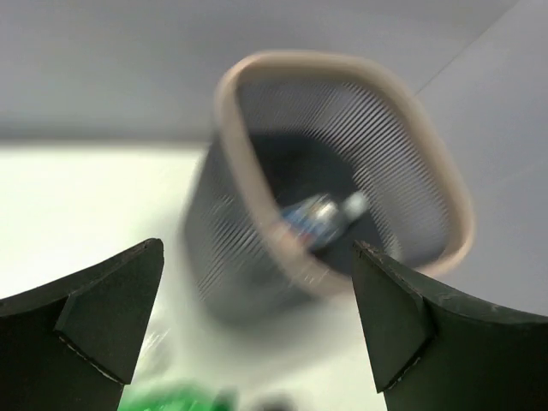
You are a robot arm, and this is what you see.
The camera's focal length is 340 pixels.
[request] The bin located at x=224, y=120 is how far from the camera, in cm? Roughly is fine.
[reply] around 27 centimetres
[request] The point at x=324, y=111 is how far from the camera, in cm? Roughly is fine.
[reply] around 43 centimetres
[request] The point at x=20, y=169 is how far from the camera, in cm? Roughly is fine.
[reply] around 47 centimetres
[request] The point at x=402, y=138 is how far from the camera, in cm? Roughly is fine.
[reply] around 42 centimetres
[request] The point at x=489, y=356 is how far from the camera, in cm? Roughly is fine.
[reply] around 6 centimetres
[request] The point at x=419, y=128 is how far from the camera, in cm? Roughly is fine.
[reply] around 39 centimetres
